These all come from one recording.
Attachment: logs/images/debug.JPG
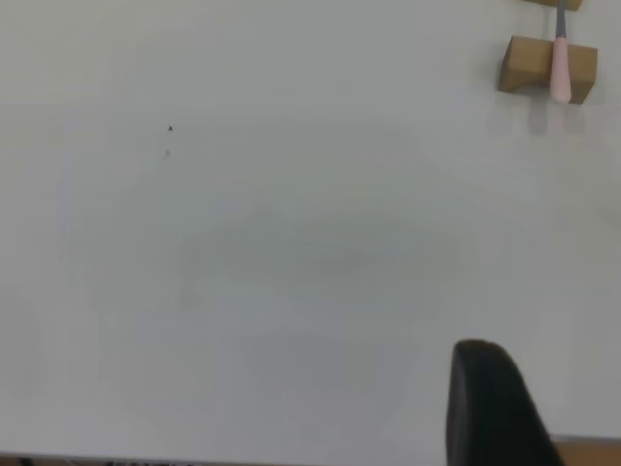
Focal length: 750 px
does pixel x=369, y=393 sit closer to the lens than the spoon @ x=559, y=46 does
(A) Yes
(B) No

(A) Yes

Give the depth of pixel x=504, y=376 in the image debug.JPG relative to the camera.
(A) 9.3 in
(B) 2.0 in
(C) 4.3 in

(C) 4.3 in

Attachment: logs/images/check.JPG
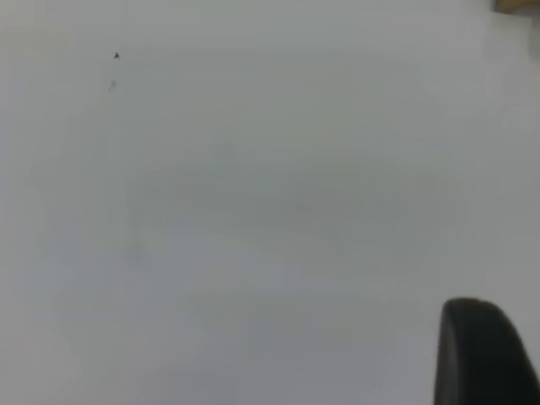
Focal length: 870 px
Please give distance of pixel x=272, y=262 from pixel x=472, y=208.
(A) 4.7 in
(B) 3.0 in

(A) 4.7 in

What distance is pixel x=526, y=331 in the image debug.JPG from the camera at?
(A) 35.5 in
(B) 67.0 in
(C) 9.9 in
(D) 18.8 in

(D) 18.8 in

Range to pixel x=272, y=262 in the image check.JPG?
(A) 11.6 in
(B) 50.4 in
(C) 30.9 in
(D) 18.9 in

(D) 18.9 in

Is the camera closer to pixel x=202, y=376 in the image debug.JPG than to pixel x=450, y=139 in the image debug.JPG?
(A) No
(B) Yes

(B) Yes

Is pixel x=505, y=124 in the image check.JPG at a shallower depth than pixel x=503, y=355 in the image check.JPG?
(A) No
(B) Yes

(A) No

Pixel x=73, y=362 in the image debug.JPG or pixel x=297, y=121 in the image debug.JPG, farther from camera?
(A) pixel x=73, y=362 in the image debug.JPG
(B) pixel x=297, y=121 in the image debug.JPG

(B) pixel x=297, y=121 in the image debug.JPG

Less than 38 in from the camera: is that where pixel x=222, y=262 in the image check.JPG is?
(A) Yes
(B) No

(A) Yes

